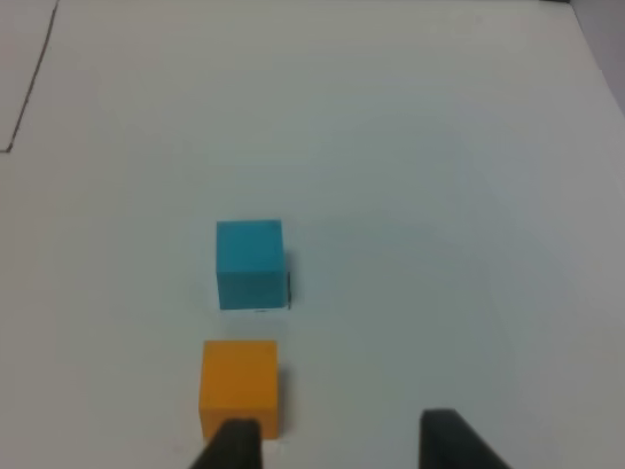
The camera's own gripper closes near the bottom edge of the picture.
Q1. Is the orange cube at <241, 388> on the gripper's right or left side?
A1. Left, judging by the image.

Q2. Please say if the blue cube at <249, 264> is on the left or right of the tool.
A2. That's left.

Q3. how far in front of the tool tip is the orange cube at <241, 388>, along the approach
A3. The orange cube at <241, 388> is 20.7cm ahead.

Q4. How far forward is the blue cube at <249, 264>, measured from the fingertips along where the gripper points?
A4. Approximately 27.6cm.

